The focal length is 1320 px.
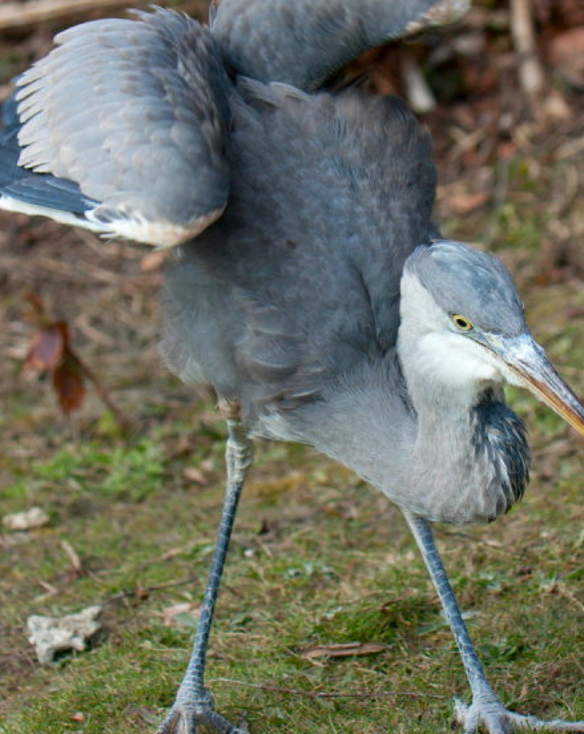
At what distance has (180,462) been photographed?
6421mm

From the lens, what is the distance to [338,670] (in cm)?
458

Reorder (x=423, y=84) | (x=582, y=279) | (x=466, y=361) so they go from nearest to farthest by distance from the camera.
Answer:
(x=466, y=361)
(x=582, y=279)
(x=423, y=84)

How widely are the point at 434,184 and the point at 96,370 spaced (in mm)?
2988

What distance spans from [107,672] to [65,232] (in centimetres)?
426

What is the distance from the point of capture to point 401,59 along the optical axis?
8704 millimetres

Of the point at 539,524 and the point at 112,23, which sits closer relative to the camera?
the point at 112,23

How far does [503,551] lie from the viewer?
17.2 feet

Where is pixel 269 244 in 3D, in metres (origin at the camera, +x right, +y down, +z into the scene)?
(-0.07, -0.40, 4.30)

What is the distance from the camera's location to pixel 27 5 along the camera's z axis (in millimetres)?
8775

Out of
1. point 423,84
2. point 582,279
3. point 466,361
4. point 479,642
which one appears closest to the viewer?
point 466,361

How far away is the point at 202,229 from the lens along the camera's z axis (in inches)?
155

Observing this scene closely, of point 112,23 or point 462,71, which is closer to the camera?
point 112,23

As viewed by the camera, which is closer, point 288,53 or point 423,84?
point 288,53

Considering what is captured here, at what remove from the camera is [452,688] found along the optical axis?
4430mm

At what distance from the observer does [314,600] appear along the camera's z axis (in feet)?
16.6

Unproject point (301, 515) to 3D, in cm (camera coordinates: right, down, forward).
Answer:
(4, 65, 582)

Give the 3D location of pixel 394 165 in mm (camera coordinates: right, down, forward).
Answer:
(358, -704, 4584)

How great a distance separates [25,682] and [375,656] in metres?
1.28

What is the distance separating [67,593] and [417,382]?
2061 millimetres

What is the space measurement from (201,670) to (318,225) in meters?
1.55

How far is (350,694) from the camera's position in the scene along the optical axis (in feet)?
14.5

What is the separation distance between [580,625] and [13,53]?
5890mm
